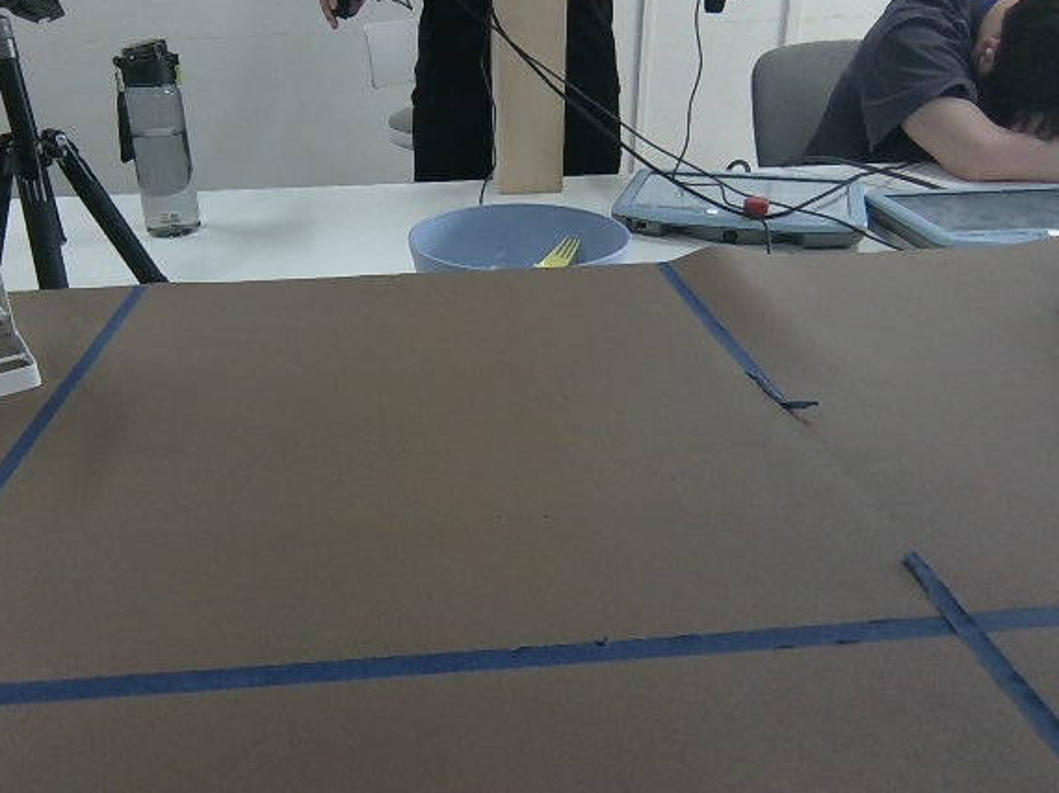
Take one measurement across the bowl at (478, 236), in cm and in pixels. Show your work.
True size ≈ 19.7 cm
Edges: (409, 239), (628, 232)
Size in the image = √((628 − 409)² + (239 − 232)²) = 219 px
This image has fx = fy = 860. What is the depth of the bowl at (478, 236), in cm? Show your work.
Distance from the camera = focal length × true size / size in the image = 860 × 19.7 / 219 = 77.4 cm
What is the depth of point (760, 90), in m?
1.735
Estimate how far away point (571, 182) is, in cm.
128.6
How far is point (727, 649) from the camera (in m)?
0.312
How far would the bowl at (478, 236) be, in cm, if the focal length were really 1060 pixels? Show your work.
Distance from the camera = focal length × true size / size in the image = 1060 × 19.7 / 219 = 95.4 cm
